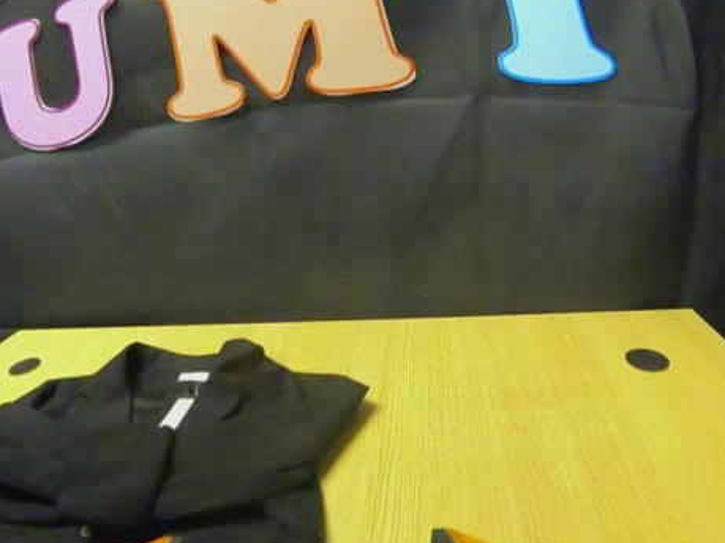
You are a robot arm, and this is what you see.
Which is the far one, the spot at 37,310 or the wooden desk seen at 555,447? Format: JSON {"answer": "spot at 37,310"}
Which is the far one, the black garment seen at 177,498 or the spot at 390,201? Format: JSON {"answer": "spot at 390,201"}
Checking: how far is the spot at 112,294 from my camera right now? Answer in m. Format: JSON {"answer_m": 0.818}
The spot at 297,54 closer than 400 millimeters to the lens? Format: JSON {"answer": false}
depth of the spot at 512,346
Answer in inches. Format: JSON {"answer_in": 22.4}
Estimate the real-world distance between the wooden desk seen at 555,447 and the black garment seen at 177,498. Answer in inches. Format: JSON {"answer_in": 11.6}
